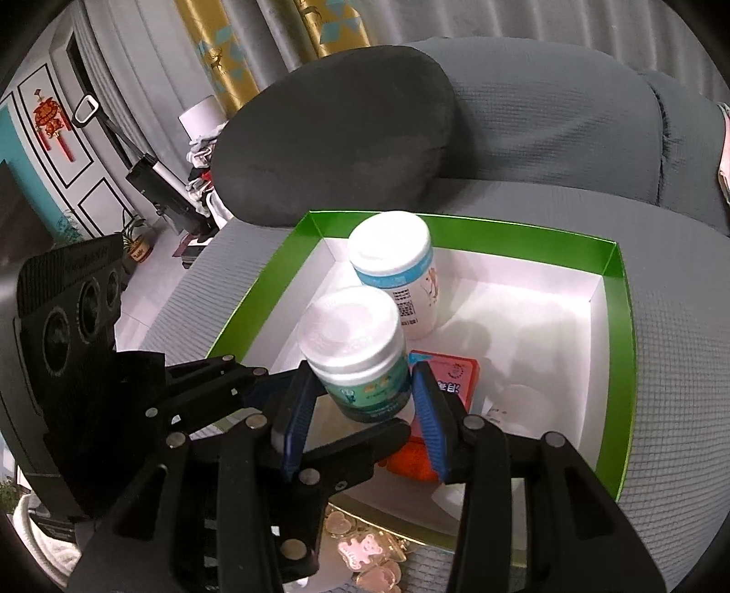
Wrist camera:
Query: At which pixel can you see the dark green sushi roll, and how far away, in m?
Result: There isn't a dark green sushi roll in this view.
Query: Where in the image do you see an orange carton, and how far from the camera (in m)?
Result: (456, 373), 0.160 m
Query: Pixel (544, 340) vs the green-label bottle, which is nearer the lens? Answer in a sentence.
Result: The green-label bottle is closer.
